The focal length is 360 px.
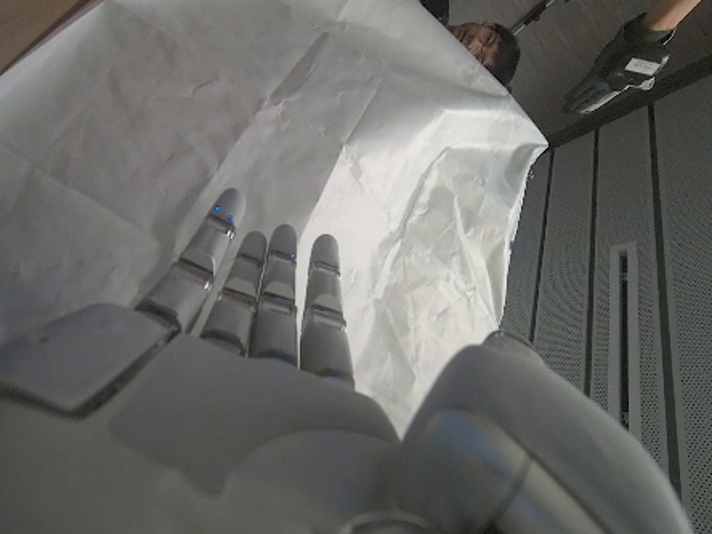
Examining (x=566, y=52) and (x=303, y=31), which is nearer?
(x=303, y=31)

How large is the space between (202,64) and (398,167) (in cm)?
32.9

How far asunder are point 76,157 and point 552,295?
1.620 metres

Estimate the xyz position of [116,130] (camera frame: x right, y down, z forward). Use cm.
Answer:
(-29.5, -15.5, 40.3)

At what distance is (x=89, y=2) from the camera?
41.5cm

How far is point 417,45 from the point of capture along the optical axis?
2.496 feet

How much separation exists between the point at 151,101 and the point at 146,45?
8.1 cm

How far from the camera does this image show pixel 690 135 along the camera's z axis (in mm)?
1588

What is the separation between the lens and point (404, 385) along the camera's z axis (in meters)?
0.565

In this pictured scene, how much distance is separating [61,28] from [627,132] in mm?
2113

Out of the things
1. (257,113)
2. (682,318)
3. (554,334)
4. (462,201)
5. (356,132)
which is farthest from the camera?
(554,334)

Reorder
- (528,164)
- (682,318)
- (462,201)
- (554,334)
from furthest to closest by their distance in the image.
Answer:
(554,334), (682,318), (528,164), (462,201)

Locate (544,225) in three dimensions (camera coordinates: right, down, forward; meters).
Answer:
(0.851, -0.175, 1.803)

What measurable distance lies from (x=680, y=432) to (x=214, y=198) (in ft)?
4.248

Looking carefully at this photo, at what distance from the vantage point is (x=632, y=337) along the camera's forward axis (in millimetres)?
1277

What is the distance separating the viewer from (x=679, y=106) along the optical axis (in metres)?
1.700

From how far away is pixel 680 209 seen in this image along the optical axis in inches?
56.35

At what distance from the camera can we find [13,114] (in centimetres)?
36.4

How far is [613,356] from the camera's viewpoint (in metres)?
1.275

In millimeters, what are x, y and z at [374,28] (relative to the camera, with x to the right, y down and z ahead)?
(30, -426, 714)

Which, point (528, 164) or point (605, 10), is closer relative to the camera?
point (528, 164)

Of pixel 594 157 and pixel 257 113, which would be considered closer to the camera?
pixel 257 113

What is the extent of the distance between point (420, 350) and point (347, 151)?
12.35 inches
